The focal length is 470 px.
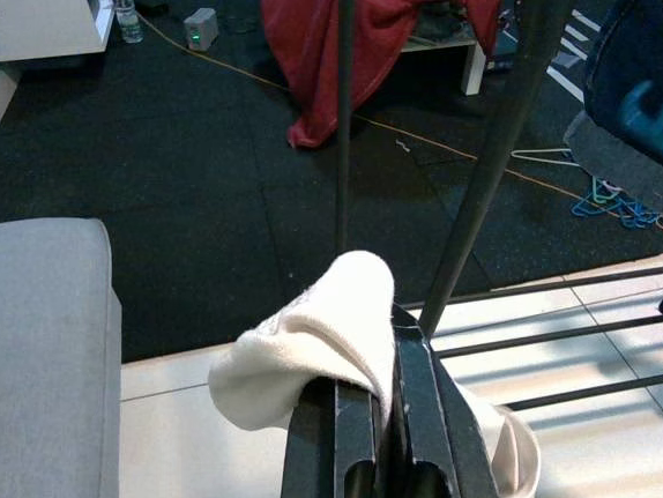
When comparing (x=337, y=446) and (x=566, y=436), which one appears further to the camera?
(x=566, y=436)

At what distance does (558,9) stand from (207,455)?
823 millimetres

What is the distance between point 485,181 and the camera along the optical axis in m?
0.32

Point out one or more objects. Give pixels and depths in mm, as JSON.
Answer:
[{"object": "white cloth", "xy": [315, 328], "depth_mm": 76}]

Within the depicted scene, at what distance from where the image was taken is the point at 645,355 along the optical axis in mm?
951

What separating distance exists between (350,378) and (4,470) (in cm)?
56.5

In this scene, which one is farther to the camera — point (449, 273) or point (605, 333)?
point (605, 333)

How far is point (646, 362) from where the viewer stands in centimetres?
94.0

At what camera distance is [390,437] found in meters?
0.07

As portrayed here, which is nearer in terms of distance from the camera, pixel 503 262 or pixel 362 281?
pixel 362 281

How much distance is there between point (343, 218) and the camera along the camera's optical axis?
72.2 cm

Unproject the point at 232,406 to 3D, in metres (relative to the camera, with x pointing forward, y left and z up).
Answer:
(0.089, 0.019, -0.030)

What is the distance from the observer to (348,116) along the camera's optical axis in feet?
2.03

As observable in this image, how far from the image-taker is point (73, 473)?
491mm

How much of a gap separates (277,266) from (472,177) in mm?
804

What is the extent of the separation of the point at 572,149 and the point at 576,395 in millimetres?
493

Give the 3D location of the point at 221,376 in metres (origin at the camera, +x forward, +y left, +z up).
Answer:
(0.087, 0.020, -0.024)

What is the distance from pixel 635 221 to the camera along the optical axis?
1.19m
